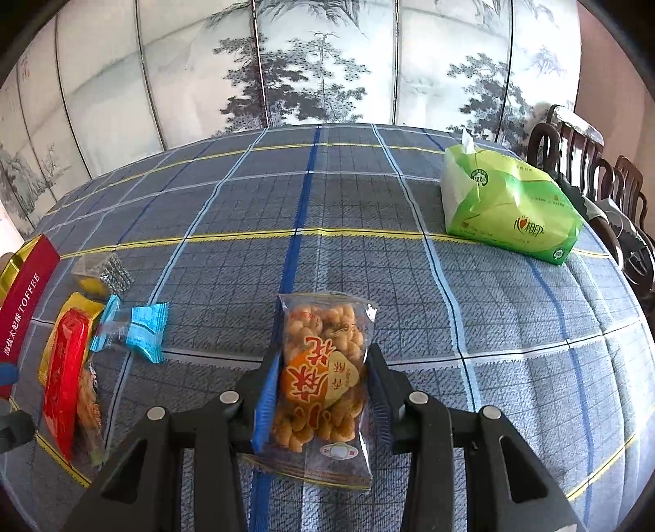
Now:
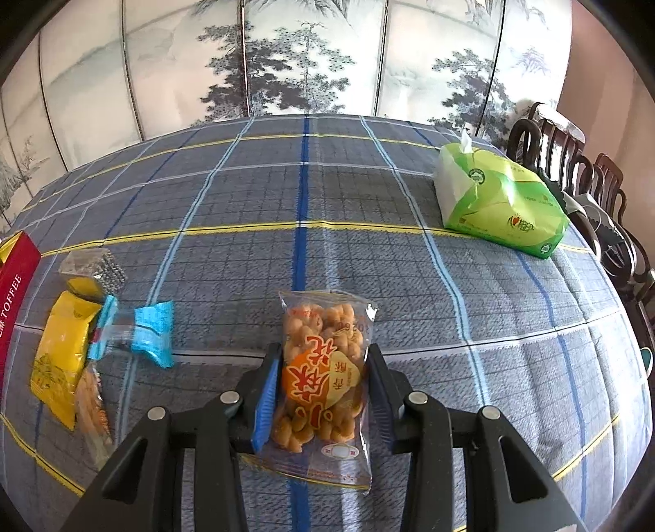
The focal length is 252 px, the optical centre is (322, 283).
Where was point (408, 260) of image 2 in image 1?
[403, 267]
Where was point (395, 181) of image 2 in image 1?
[400, 187]
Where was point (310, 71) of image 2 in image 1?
[327, 81]
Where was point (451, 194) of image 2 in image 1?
[453, 197]
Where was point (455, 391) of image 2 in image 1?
hidden
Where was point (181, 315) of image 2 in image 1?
[175, 316]
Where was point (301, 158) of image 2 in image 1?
[307, 167]
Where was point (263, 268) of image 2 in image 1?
[254, 273]
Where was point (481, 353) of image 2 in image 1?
[476, 367]
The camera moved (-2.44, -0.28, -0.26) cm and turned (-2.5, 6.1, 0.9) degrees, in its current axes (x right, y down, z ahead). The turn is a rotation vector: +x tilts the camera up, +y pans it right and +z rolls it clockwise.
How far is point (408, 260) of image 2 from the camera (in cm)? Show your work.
Same point in image 1: (403, 267)
Lens distortion: small
Corrected for the turn = (403, 267) rotated by (2.5, -6.1, -0.9) degrees = (374, 255)
Disparity in x = 374 - 408 = -34 px
Pixels from centre = 374 - 322 = 52 px
Depth = (focal length * move right - pixels from centre * move ahead) / disparity = (252 * (-2.44) - 52 * (-0.26)) / (-34) = (-614.88 - (-13.52)) / (-34) = -601.36 / (-34) = 17.7 cm
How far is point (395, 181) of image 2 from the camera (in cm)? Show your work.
Same point in image 1: (400, 187)
Lens distortion: too large to triangulate
Depth ≈ 24.7 cm
